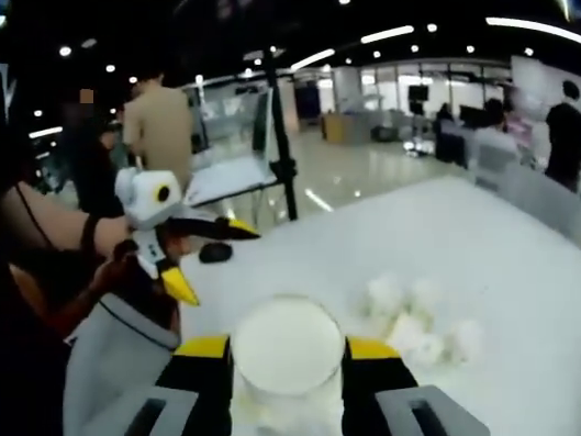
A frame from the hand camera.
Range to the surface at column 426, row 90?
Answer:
about 3447 mm
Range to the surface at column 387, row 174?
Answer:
about 3439 mm
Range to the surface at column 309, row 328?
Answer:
about 94 mm
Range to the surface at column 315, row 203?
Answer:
about 2815 mm
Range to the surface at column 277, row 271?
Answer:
about 516 mm
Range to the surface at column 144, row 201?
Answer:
about 251 mm
